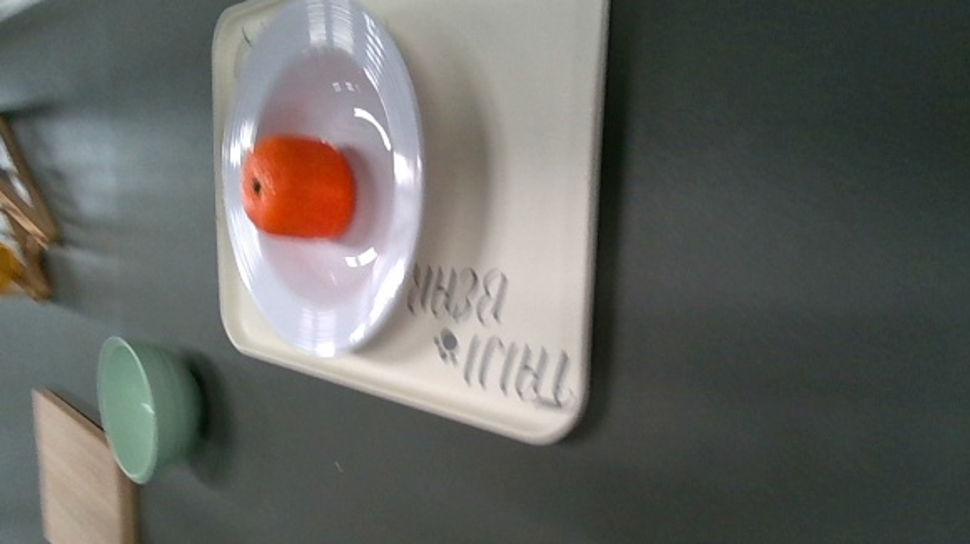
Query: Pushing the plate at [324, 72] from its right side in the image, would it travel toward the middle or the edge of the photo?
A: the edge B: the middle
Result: A: the edge
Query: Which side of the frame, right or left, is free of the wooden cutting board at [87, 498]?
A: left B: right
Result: B: right
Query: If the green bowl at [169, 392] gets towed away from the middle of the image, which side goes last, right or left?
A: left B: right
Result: B: right
